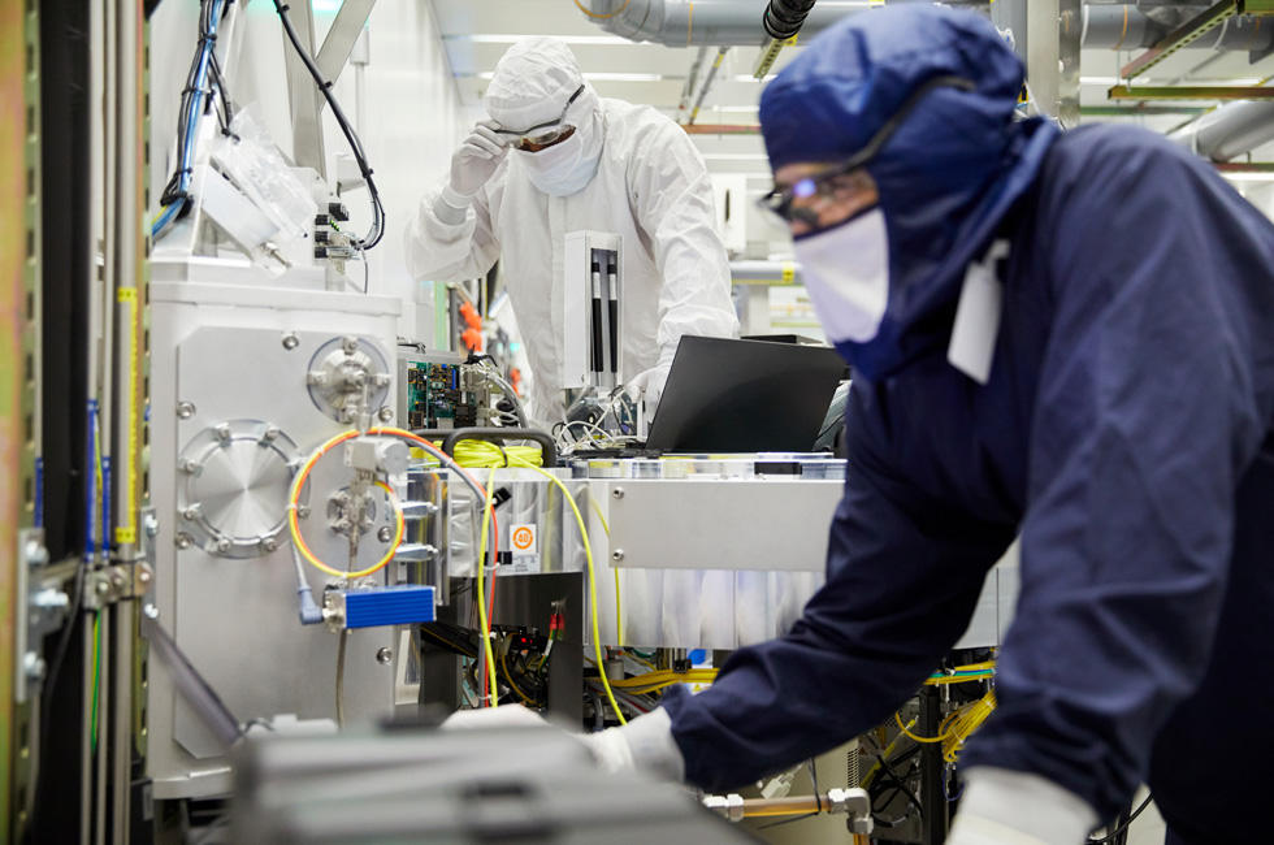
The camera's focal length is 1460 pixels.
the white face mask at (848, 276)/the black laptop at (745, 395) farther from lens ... the black laptop
